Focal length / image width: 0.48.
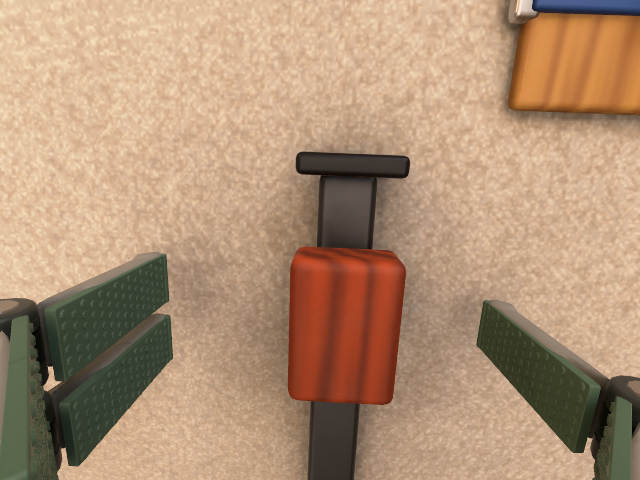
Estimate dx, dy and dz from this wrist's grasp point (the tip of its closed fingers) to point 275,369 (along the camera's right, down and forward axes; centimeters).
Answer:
(-3.1, 4.5, 4.0)

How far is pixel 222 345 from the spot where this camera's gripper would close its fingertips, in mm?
80

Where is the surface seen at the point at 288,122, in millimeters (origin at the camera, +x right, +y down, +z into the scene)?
(-17, -65, 177)

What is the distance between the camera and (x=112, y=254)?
0.197 m

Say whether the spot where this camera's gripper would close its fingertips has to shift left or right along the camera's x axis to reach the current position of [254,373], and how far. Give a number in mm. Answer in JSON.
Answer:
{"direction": "left", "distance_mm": 45}

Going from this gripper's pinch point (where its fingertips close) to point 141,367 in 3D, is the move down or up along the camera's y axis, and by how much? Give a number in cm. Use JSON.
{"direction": "down", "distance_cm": 1.9}

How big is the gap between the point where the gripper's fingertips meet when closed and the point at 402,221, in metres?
0.069

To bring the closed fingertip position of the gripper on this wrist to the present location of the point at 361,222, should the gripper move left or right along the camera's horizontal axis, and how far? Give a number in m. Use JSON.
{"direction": "right", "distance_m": 0.019}

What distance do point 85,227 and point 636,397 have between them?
0.855ft

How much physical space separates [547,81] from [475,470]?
24.2 cm

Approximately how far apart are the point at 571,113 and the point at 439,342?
14.5 cm

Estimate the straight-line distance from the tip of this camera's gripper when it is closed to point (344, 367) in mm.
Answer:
34

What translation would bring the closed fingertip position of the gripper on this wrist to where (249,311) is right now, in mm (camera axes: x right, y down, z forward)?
(-47, 5, 31)

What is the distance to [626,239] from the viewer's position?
182 millimetres

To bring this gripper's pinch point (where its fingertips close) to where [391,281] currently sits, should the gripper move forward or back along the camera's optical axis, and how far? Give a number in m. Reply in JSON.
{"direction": "back", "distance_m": 0.037}

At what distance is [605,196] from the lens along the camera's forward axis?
0.177m

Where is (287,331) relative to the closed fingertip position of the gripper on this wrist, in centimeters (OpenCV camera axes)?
(-2.3, 1.8, 3.4)

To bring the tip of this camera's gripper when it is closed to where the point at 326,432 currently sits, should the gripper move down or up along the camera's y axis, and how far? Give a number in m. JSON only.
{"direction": "down", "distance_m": 0.075}

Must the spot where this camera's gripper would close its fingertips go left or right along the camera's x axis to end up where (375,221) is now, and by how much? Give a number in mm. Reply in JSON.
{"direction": "right", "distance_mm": 30}

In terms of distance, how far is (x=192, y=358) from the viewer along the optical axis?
211mm
